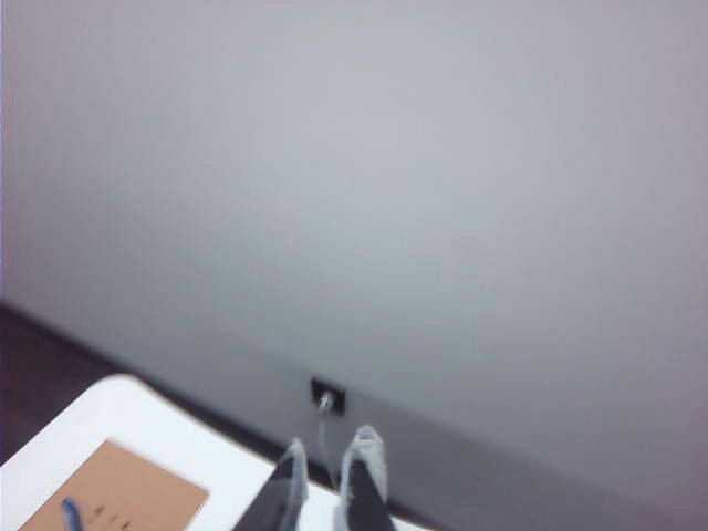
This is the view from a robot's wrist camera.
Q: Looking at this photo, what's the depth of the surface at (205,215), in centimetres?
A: 102.1 cm
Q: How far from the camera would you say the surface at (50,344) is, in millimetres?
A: 1764 mm
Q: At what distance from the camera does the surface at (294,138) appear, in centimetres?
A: 81.9 cm
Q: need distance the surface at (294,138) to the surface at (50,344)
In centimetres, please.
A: 144.2 cm
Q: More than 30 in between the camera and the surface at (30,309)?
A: yes
